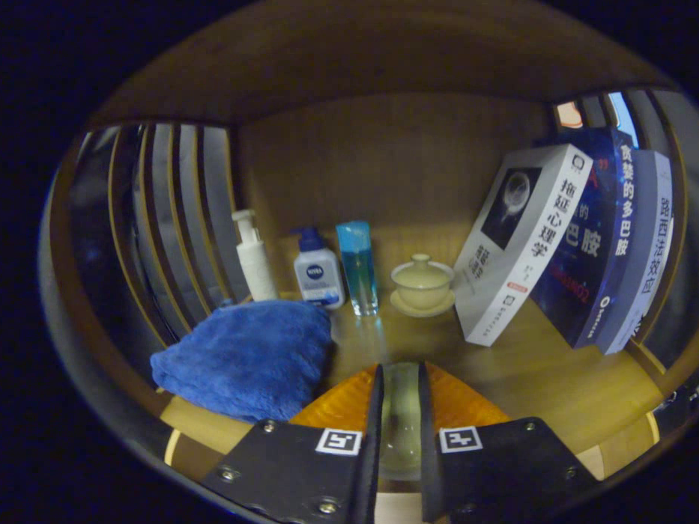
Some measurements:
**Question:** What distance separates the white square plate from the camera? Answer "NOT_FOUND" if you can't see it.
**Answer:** NOT_FOUND

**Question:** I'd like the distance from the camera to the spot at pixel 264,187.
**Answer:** 38.8 centimeters, roughly.

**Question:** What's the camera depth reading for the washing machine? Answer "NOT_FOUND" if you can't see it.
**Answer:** NOT_FOUND

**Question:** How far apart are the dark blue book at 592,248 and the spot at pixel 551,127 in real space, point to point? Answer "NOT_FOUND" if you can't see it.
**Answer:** Looks like 28.5 centimeters.

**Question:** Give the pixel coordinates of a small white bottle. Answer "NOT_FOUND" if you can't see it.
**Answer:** 317,275

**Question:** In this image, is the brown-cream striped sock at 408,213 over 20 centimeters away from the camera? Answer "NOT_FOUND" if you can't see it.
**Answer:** NOT_FOUND

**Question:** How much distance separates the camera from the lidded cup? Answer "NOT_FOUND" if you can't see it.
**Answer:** Somewhere near 27.8 centimeters.

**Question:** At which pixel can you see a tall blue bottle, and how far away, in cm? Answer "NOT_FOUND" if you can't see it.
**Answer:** 358,267, 30.9 centimeters

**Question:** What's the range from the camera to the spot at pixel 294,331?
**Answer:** Roughly 22.9 centimeters from the viewpoint.

